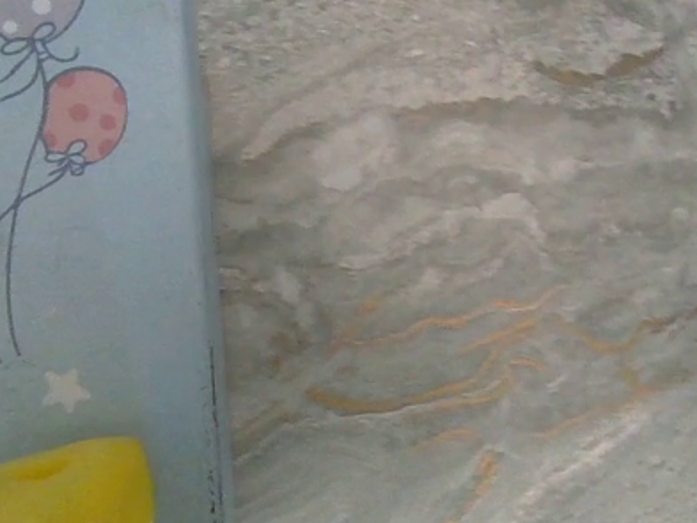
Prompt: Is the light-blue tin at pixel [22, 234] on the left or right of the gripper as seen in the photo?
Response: left

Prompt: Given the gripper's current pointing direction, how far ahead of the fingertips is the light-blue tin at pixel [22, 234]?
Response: 2.5 centimeters

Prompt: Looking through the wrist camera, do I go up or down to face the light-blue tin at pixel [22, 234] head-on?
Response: up

